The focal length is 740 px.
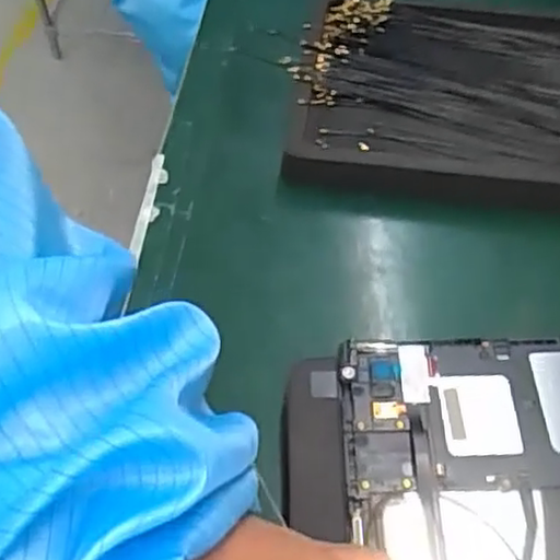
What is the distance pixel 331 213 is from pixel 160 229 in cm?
8.7

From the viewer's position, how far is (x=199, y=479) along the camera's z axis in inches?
7.68

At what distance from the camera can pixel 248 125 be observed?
0.397 m

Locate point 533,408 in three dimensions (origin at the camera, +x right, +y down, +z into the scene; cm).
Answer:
(9.7, 4.8, 28.5)

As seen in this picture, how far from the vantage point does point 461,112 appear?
40.0 centimetres

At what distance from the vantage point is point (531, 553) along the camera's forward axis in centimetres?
25.6

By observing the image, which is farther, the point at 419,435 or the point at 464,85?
the point at 464,85

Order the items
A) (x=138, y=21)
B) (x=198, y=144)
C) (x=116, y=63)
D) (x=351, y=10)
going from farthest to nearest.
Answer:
(x=116, y=63) → (x=138, y=21) → (x=351, y=10) → (x=198, y=144)

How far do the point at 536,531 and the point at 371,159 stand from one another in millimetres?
191

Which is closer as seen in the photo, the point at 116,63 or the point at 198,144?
the point at 198,144

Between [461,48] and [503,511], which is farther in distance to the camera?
[461,48]

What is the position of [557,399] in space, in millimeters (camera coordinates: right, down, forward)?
(106, 45, 286)

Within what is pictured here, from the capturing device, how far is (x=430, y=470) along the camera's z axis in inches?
10.70

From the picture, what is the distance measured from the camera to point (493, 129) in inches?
15.43

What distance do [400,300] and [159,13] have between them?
655 millimetres

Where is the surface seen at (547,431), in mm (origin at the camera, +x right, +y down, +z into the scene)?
(99, 55, 278)

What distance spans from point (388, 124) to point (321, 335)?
0.430ft

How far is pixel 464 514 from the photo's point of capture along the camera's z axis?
0.265 meters

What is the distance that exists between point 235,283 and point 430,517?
137 millimetres

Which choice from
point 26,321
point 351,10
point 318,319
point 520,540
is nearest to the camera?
point 26,321

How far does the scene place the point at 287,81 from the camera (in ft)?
1.335

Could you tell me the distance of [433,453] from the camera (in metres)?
0.276

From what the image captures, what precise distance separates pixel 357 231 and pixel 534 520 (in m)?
0.155
